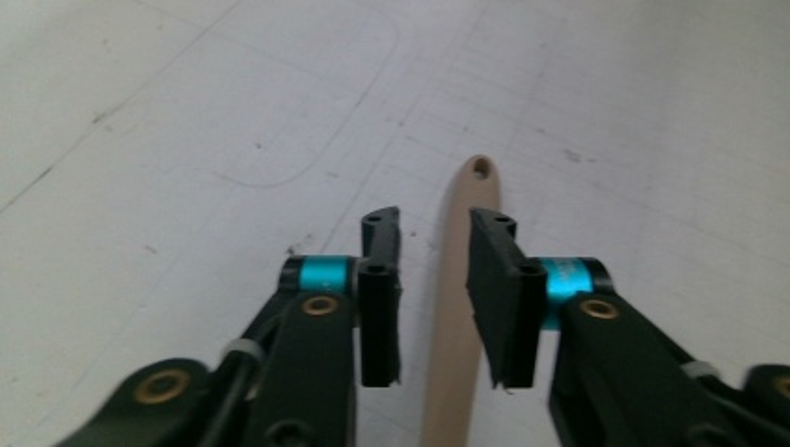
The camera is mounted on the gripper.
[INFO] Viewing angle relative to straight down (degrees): 28°
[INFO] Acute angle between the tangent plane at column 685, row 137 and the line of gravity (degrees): 90°
